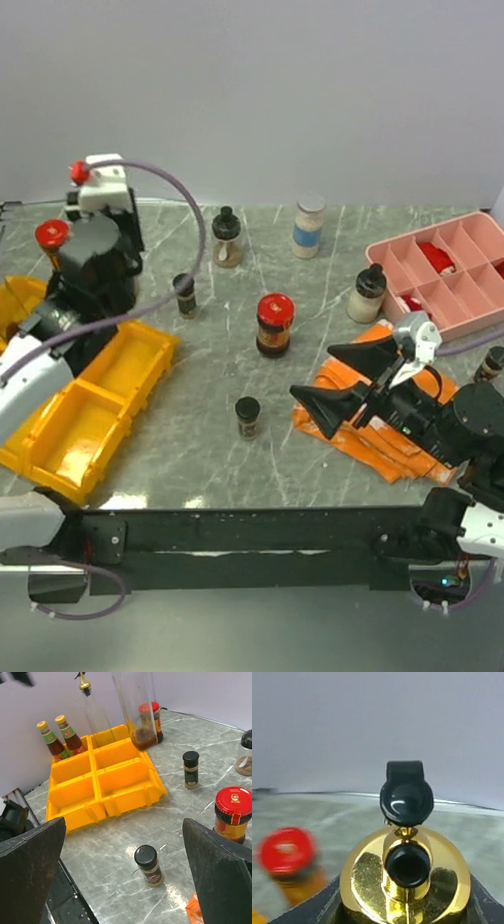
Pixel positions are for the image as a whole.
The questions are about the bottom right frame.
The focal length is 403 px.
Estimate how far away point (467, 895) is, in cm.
11.1
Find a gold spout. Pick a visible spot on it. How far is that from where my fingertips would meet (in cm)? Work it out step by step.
Where the fingertips would meet: pixel (412, 875), depth ≈ 14.9 cm
Gold spout: pixel (404, 882), depth ≈ 10.8 cm
Ahead = object depth − fingertip depth = 10.8 − 14.9 = -4.1 cm
Right of the fingertips ≈ 0.0 cm
Down from the fingertips ≈ -0.3 cm
Distance = √(ahead² + right² + down²) = √((-4.1)² + 0.0² + (-0.3)²) = 4.1 cm
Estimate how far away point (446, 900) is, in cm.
11.3
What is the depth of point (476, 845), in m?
0.62
